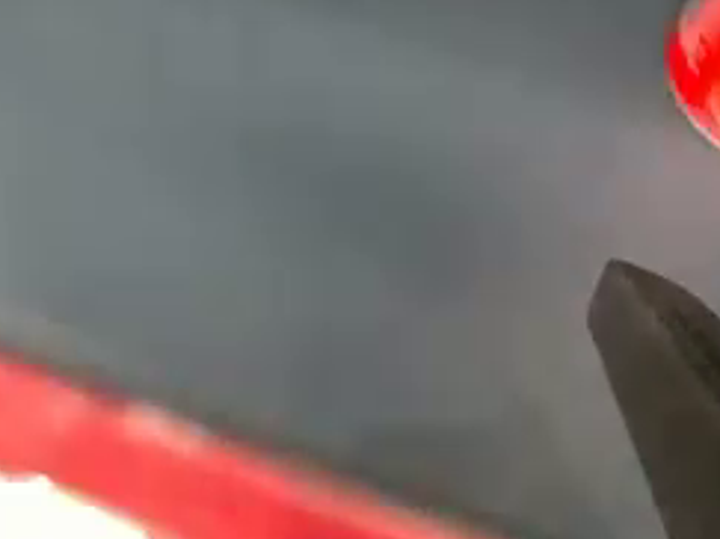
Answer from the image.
pixel <487, 356> depth value: 265 mm
distance camera to pixel <434, 401>: 255 mm
3D distance between pixel <469, 179> and pixel <28, 413>: 141 mm
which nearer pixel <712, 377> or pixel <404, 28>: Pixel <712, 377>
lens-to-pixel <469, 179> distance: 292 mm
d(pixel <712, 377>, pixel <487, 356>): 154 mm
pixel <330, 401> to pixel <434, 401> straight line: 27 mm
